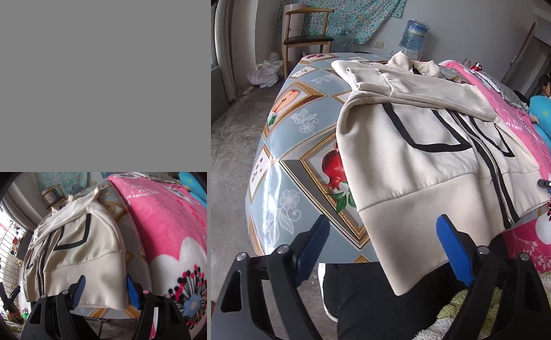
Q1. what is distance between the spot at pixel [42, 296] and the pink flowered blanket near [168, 223]
A1. 25.2 cm

Q2. camera to the pink flowered blanket near [168, 223] distance pls
A2. 12.5 cm

Q3. What's the camera depth reading for the spot at pixel [51, 219]?
A3. 30.9 cm

Q4. Give me the depth of the spot at pixel [129, 259].
A4. 14.2 cm

Q5. how far is the spot at pixel [109, 303] from the spot at pixel [81, 296] in real life
A5. 5.7 cm

Q6. Give me the depth of the spot at pixel [81, 296].
A6. 13.3 cm

